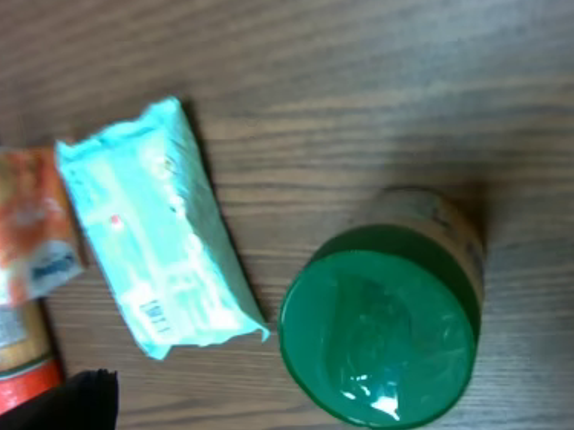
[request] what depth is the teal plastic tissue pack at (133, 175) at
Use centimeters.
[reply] 23.5
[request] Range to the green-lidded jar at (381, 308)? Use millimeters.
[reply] 155
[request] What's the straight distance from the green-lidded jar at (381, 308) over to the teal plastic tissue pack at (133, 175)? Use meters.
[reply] 0.147
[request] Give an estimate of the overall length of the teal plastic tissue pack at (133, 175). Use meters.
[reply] 0.122
